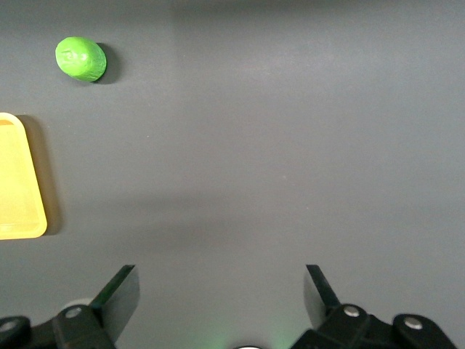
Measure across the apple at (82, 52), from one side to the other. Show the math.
Physical size ≈ 7.2 cm
Edges: (76, 78), (86, 38)
Apparent size = √((86 − 76)² + (78 − 38)²) = 41 px
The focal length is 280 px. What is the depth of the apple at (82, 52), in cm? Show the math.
Depth = focal length × physical size ÷ apparent size = 280 × 7.2 ÷ 41 = 49.2 cm
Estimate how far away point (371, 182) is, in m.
0.579
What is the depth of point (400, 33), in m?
0.512
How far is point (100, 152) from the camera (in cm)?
57.9
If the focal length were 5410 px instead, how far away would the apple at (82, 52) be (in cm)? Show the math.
Depth = focal length × physical size ÷ apparent size = 5410 × 7.2 ÷ 41 = 950.0 cm
